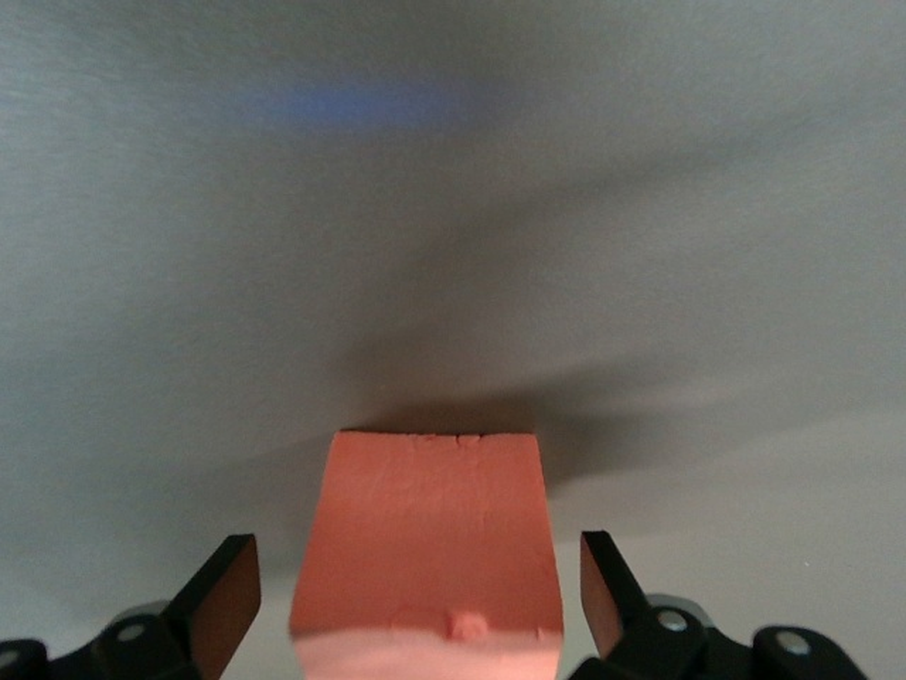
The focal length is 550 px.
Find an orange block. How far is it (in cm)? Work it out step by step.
Position in the image: (429, 574)
Edges: (306, 556), (554, 556)
Size in the image = 554 - 306 = 248 px
Actual size: about 6.0 cm
Depth = focal length * actual size / size in the image = 550 * 6.0 / 248 = 13.3 cm
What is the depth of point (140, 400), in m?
0.161
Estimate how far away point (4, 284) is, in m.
0.137
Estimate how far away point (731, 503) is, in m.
0.187
